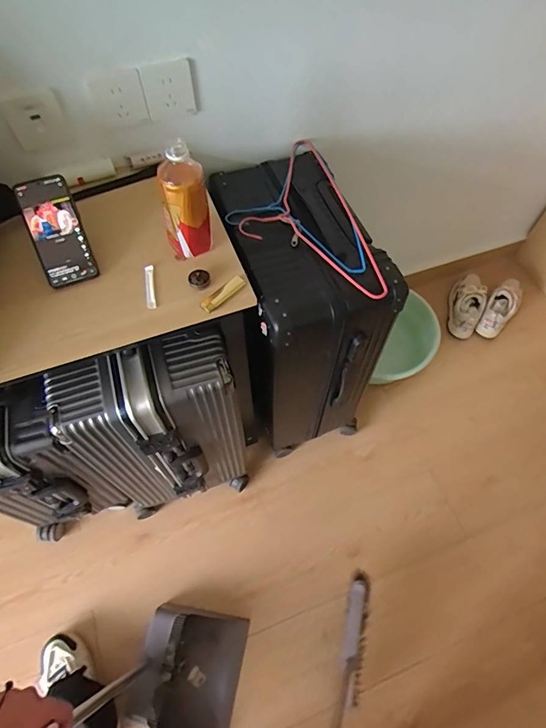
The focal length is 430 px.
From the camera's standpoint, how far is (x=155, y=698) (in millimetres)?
929

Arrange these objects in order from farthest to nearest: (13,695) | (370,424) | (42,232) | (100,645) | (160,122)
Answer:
(370,424) → (100,645) → (160,122) → (42,232) → (13,695)

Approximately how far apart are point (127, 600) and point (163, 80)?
3.741ft

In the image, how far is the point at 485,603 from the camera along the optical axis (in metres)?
1.084

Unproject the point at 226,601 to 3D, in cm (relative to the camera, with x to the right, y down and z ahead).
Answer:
(-11.6, 60.0, 108.5)

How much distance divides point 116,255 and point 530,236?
1446 millimetres

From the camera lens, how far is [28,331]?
64.8 centimetres

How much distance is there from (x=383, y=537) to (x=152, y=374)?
0.799m

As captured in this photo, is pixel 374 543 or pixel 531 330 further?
pixel 531 330

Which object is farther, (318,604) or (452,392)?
(452,392)

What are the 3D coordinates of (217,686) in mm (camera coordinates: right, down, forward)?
(-128, 737, 985)

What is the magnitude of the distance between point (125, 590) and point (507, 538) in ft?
3.284

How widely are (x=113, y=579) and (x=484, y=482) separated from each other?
1024 millimetres

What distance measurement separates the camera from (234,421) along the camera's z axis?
0.871 metres

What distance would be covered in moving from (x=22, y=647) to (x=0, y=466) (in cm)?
57.2

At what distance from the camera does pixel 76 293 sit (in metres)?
0.677

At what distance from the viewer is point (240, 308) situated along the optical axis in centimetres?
68.1

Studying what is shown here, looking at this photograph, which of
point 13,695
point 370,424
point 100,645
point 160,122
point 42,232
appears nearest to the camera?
point 13,695

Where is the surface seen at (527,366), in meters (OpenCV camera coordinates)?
(0.820, 0.009, 1.386)

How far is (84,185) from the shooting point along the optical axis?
0.808 meters

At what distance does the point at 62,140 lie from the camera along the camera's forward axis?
2.510 feet

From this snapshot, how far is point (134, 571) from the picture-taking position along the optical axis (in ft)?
3.618

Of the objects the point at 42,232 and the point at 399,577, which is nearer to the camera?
the point at 42,232
